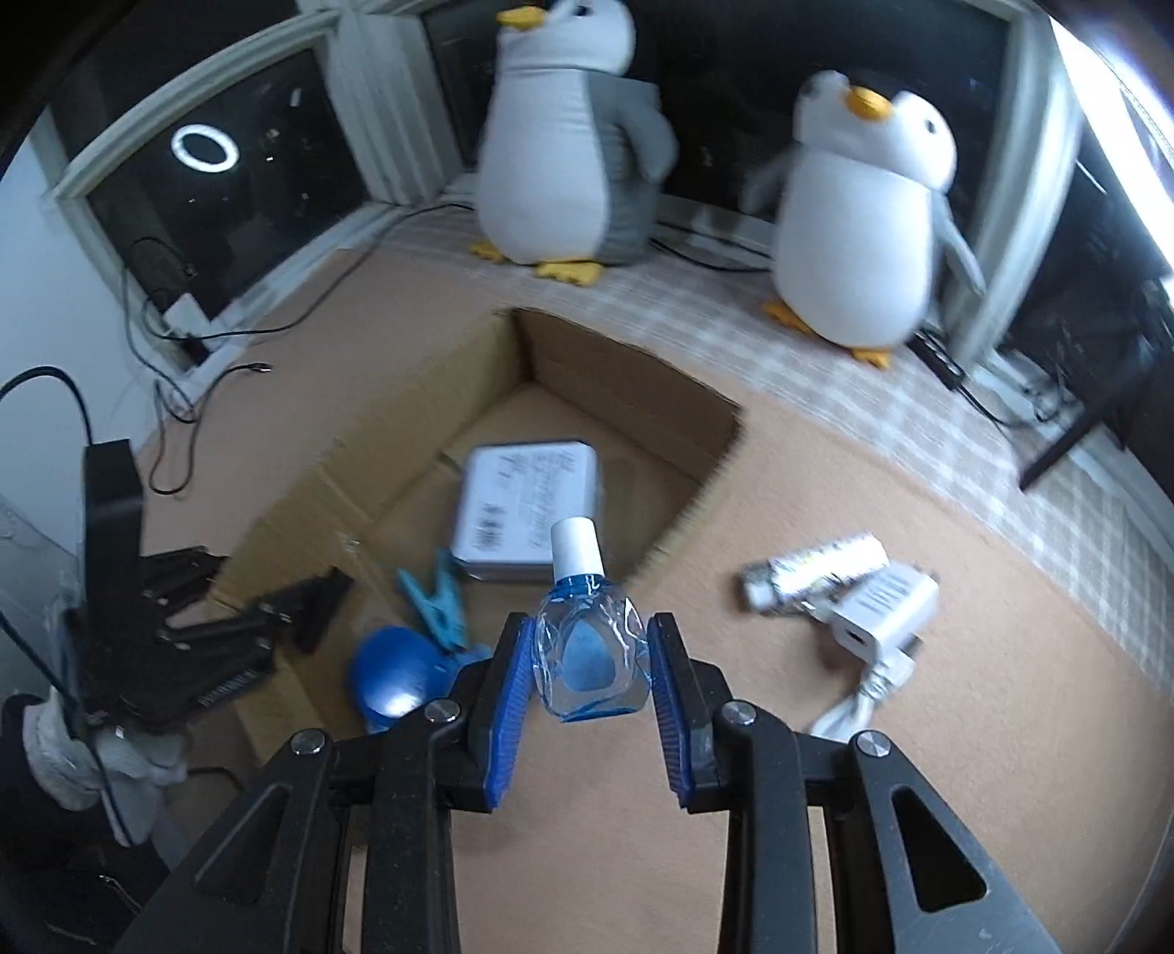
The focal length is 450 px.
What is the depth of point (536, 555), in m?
0.204
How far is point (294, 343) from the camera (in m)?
0.393
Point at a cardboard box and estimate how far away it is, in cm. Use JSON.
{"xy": [373, 508], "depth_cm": 25.8}
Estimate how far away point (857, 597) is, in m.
0.188
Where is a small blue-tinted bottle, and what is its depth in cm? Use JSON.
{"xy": [588, 634], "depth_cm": 11.4}
